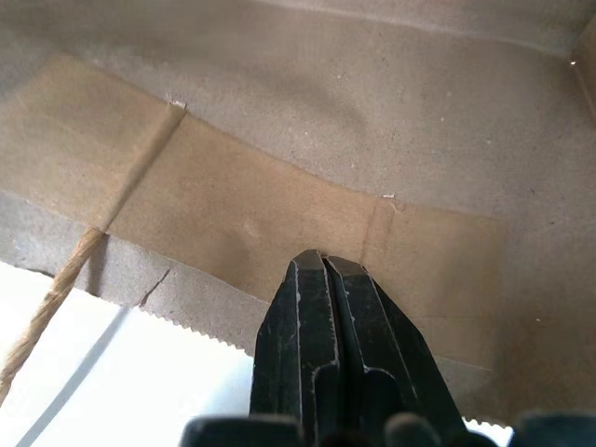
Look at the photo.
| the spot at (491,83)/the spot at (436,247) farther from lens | spot at (491,83) |
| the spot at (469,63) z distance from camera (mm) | 130 |
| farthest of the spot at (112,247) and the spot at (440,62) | spot at (440,62) |
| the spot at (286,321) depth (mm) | 68 |
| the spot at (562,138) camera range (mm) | 117 |
